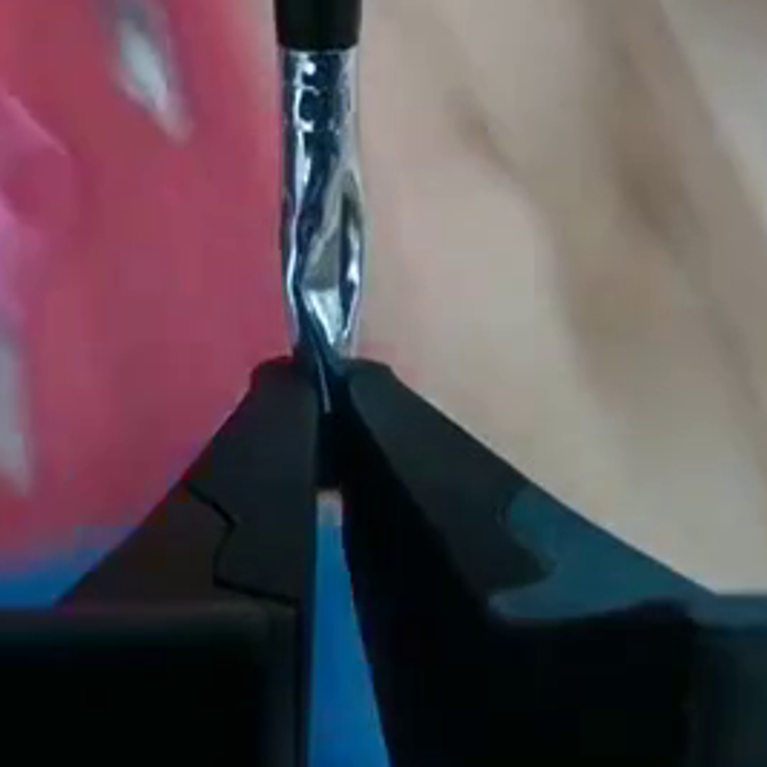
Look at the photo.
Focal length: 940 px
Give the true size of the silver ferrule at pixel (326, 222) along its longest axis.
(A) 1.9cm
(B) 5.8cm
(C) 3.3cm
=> (C)
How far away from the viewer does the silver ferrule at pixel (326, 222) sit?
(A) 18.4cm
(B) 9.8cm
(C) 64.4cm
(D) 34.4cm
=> (B)
